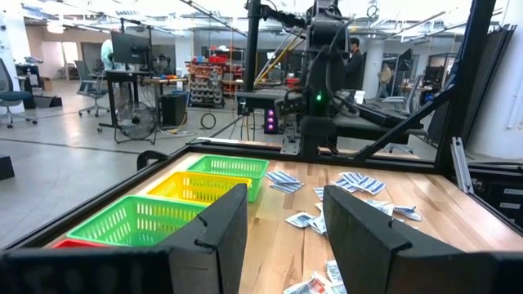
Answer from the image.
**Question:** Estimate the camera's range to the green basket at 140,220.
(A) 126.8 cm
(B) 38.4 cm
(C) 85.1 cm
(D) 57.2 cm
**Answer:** (B) 38.4 cm

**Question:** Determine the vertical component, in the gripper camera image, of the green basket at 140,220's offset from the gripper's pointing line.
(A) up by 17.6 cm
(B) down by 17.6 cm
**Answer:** (B) down by 17.6 cm

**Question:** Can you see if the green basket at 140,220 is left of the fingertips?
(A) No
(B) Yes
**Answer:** (B) Yes

